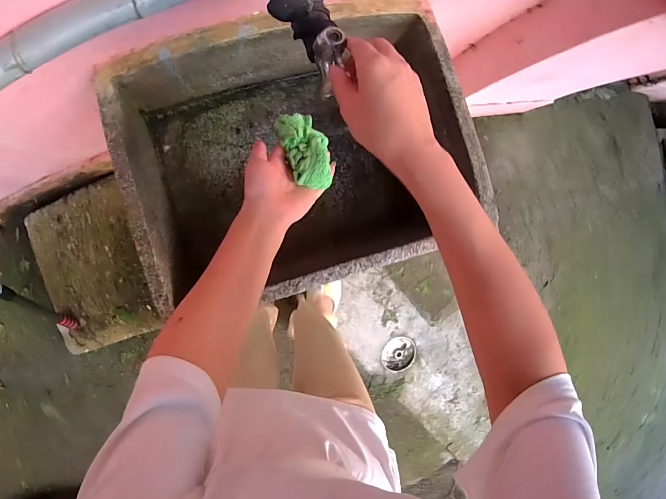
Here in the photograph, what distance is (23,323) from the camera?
43.43 inches

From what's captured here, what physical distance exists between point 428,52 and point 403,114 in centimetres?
45.2

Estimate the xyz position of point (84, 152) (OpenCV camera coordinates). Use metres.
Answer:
(-0.649, -0.283, 0.838)

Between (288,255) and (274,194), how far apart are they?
0.912 feet

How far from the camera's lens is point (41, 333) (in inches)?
44.68

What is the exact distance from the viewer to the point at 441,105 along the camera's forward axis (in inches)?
26.13

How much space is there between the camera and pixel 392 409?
154.9cm

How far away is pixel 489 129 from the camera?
1.45 metres

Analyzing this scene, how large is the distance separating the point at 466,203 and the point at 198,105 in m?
0.67

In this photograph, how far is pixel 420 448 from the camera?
1.62 m

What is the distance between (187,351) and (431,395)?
1454 mm

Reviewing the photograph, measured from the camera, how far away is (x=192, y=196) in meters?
0.76

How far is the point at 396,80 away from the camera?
27.7 cm

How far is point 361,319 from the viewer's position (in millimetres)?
1419

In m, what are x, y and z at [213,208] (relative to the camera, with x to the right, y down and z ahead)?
(-0.248, -0.090, 0.766)

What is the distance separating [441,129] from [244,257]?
1.651 feet

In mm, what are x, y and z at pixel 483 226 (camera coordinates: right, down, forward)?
(115, -20, 276)

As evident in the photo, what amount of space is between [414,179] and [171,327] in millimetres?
240
